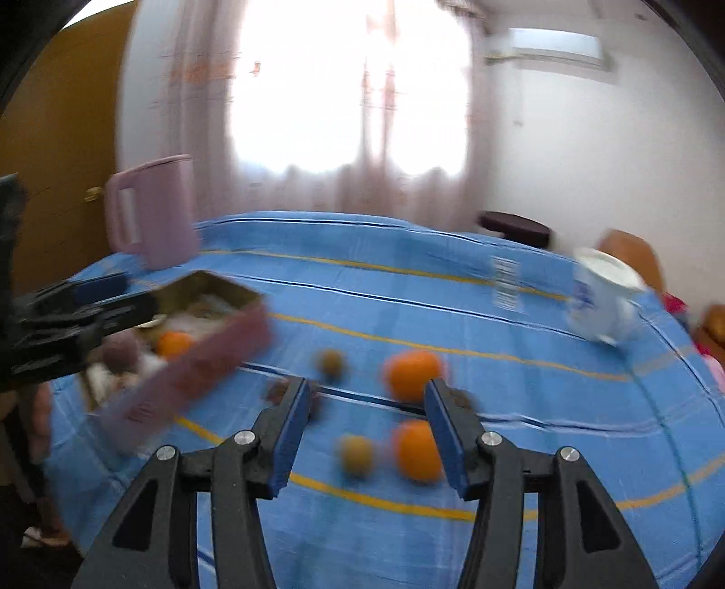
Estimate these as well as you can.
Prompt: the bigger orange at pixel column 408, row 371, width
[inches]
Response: 1.6 in.

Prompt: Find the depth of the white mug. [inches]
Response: 9.6 in.

